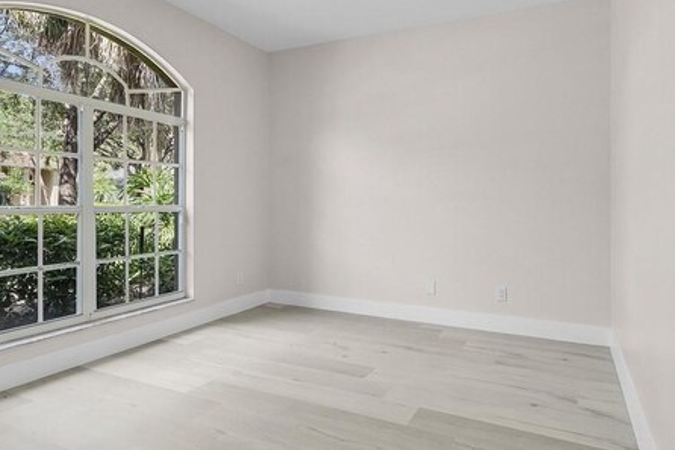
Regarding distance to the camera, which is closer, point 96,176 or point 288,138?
point 96,176

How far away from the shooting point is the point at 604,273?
10.4 ft

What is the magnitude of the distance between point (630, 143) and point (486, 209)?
1448 millimetres

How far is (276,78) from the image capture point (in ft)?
14.6

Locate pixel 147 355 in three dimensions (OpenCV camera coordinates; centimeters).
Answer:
(-133, 91, 303)

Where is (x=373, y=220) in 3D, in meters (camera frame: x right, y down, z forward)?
(0.35, -0.05, 4.04)

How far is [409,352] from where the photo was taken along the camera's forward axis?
308cm

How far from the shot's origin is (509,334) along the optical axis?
137 inches

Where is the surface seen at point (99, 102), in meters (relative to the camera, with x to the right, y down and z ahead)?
(-1.72, -0.89, 3.03)

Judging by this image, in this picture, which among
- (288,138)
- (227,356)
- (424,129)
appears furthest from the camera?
(288,138)

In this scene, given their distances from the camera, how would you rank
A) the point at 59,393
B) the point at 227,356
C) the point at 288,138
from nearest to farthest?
the point at 59,393
the point at 227,356
the point at 288,138

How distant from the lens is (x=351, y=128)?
4.10 meters

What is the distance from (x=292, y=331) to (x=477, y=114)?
2.41 metres

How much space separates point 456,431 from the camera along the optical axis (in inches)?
80.2

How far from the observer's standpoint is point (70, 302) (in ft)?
9.70

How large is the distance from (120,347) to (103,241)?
0.78m

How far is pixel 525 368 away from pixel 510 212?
1.26 meters

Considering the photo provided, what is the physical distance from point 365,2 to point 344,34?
69 centimetres

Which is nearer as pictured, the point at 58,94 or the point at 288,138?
the point at 58,94

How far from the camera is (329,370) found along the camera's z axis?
2763 millimetres

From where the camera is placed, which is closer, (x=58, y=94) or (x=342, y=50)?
(x=58, y=94)

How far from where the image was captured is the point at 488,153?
351cm

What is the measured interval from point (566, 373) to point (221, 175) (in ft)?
10.4
